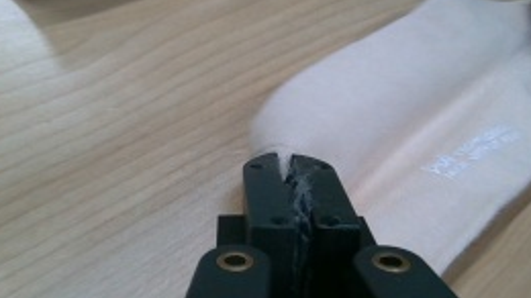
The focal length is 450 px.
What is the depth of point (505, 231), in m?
0.15
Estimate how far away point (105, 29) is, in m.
0.17
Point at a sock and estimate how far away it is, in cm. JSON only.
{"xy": [446, 107], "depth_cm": 16.7}
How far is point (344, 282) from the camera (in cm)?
8.1
